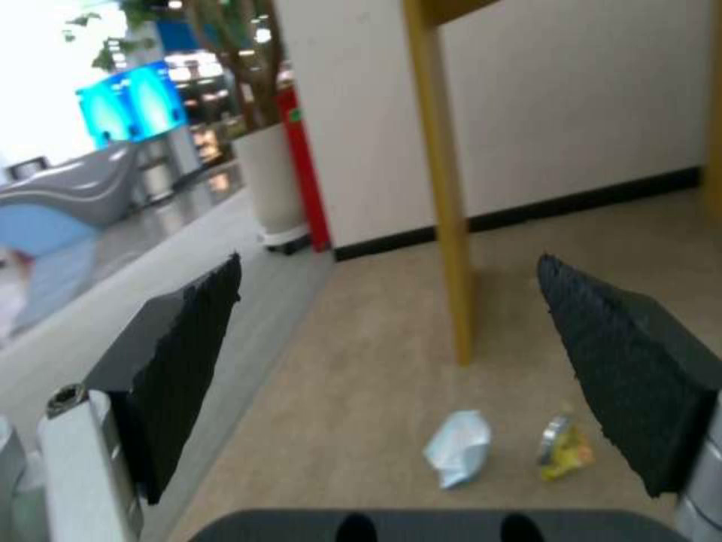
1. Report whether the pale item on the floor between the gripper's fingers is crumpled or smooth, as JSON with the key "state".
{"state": "crumpled"}
2. Report the depth value at the small yellow wrapper at x=563, y=449.
The small yellow wrapper at x=563, y=449 sits 55.3 centimetres from the camera.
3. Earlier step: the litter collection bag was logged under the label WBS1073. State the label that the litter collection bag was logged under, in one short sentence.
The litter collection bag was logged under the label WBS1073.
4. Compared with point x=523, y=352, is point x=429, y=245 closer to the camera?
no
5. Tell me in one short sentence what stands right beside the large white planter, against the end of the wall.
A narrow red object stands right beside the planter.
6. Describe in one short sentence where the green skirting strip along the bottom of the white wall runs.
The strip along the bottom of the white wall is black, not green, and it runs where the wall meets the floor.
